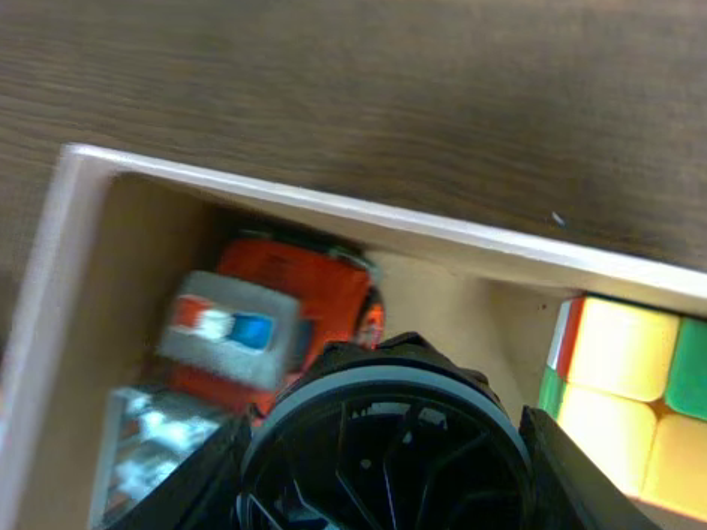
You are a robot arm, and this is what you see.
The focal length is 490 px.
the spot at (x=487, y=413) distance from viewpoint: 7.9 centimeters
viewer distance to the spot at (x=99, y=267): 13.8 centimeters
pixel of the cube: (x=664, y=391)
